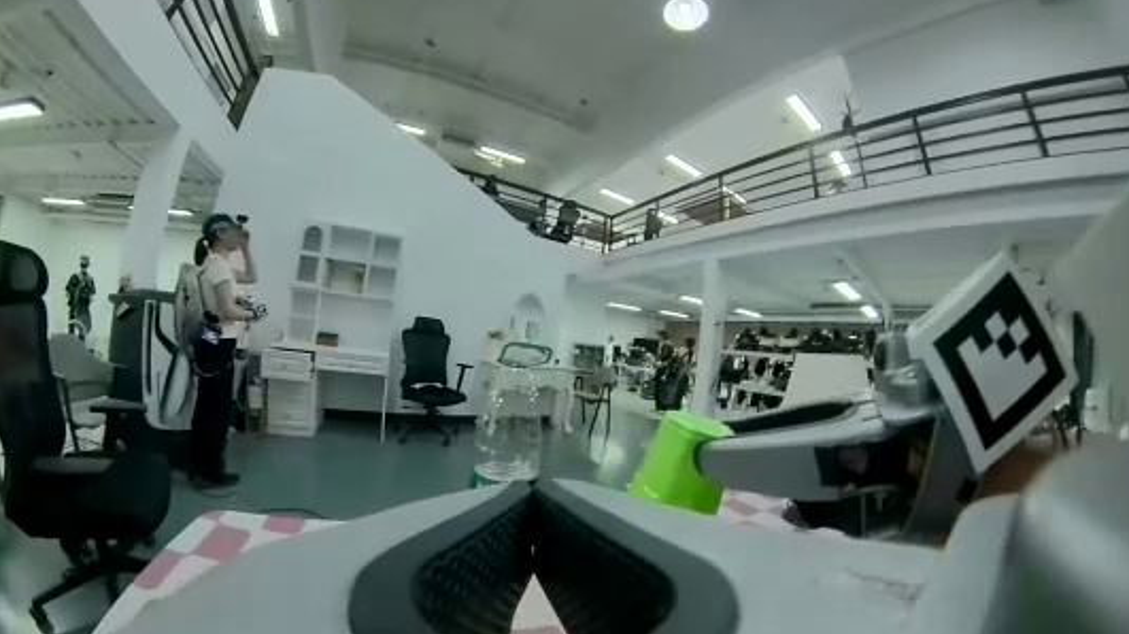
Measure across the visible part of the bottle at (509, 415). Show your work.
Physical span ≈ 7.6 cm
Opposite edges: (482, 412), (541, 419)
Span in the image = √((541 − 482)² + (419 − 412)²) = 59 px
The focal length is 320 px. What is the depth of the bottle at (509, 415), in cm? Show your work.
Depth = focal length × physical span ÷ span in the image = 320 × 7.6 ÷ 59 = 41.2 cm
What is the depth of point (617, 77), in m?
4.89
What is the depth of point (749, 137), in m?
5.13
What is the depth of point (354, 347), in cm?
287.8
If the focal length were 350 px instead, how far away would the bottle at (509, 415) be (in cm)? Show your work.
Depth = focal length × physical span ÷ span in the image = 350 × 7.6 ÷ 59 = 45.1 cm
